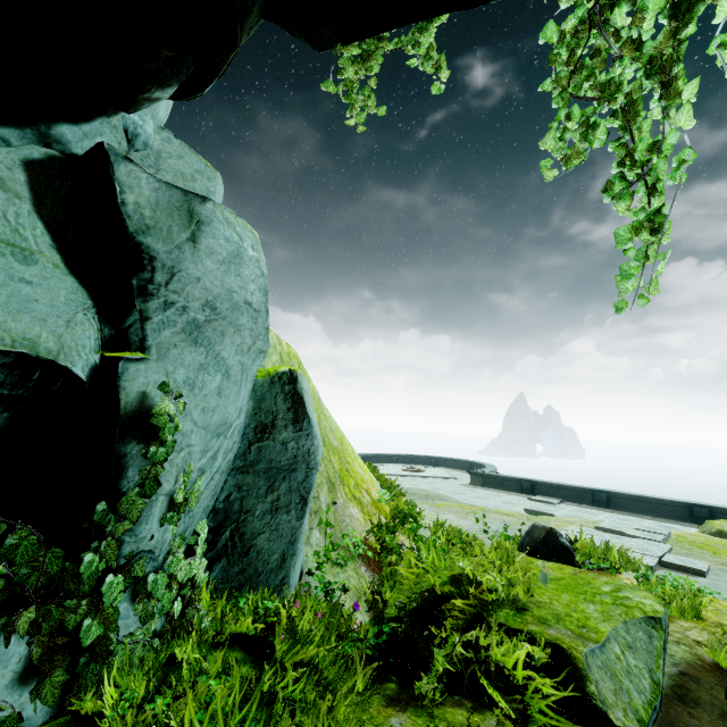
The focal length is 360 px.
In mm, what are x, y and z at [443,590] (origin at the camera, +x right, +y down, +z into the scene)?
(871, 2466, 3955)

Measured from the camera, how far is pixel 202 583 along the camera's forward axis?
12.0 ft

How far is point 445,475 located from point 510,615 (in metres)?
24.1

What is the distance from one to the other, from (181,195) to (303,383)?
2.60 metres

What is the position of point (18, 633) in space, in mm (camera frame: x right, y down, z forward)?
(-2123, 1661, 2238)

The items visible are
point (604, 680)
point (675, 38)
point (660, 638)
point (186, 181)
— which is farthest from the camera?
point (186, 181)

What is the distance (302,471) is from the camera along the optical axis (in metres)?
4.54

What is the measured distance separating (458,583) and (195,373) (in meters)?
3.69

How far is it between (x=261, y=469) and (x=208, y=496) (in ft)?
2.40

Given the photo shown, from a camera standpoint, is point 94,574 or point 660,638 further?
point 660,638

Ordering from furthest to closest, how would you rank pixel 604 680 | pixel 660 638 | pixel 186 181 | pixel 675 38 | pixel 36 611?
1. pixel 186 181
2. pixel 660 638
3. pixel 604 680
4. pixel 675 38
5. pixel 36 611

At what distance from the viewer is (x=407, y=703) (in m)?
3.06

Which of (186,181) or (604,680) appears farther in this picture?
(186,181)

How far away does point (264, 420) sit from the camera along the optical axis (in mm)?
4457

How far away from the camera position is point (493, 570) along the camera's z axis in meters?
3.87

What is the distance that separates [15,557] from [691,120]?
5.45 meters

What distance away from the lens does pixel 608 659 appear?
327cm

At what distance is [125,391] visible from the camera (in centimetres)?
283

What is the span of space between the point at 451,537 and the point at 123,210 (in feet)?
28.9

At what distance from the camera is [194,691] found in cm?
247

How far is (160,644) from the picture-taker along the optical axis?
9.50 ft

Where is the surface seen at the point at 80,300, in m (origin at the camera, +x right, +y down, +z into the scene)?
(-2.22, -0.49, 2.85)
